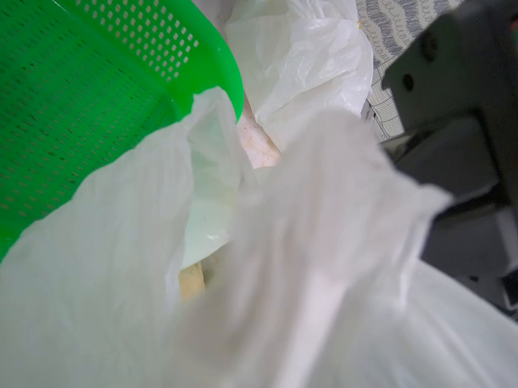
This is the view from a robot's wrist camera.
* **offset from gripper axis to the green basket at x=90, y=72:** left by 21.0 centimetres and up by 9.3 centimetres
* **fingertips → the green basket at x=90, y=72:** 31.8 centimetres
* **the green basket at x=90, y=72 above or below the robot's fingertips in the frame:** above
